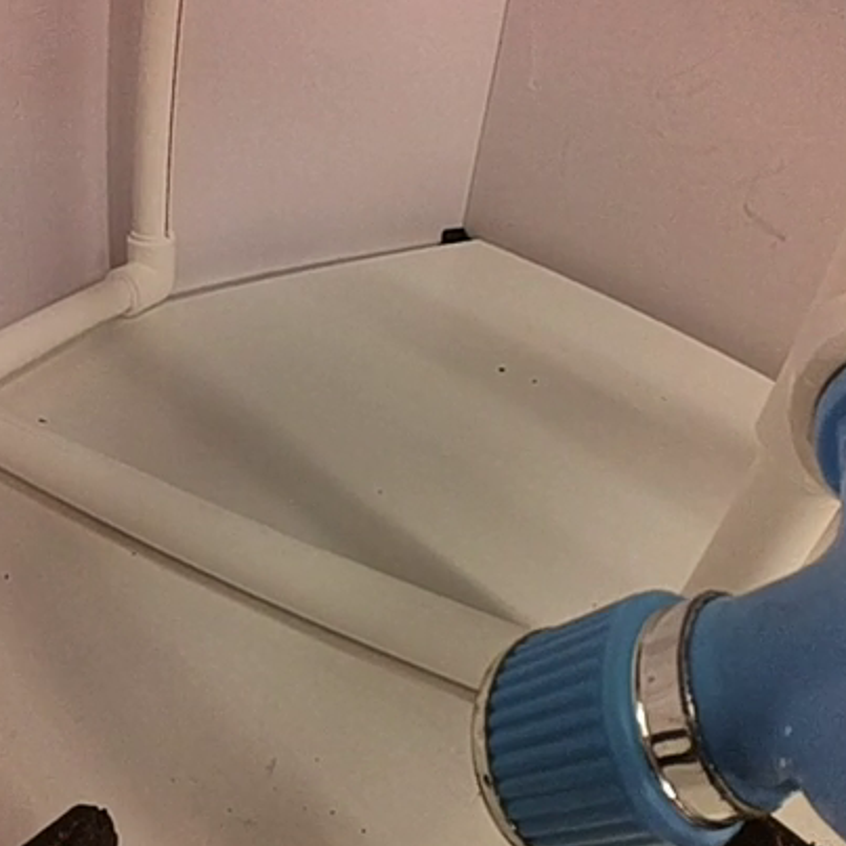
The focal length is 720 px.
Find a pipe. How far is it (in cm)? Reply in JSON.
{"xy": [364, 605], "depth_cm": 24.5}
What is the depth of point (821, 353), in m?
0.116
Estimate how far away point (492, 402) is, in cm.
41.4
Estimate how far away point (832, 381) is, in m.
0.114
